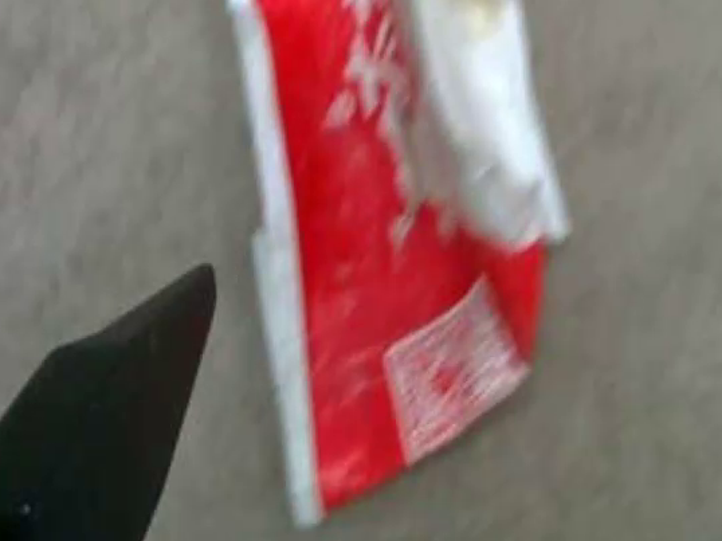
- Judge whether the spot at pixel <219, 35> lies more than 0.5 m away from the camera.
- no
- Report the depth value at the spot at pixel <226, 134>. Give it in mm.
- about 214 mm
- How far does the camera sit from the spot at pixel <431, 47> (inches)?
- about 7.9 in
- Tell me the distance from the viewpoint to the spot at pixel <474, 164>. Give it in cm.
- about 19.1 cm
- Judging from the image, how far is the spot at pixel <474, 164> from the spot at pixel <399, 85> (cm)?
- about 3.5 cm
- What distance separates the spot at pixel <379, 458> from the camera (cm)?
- about 18.6 cm
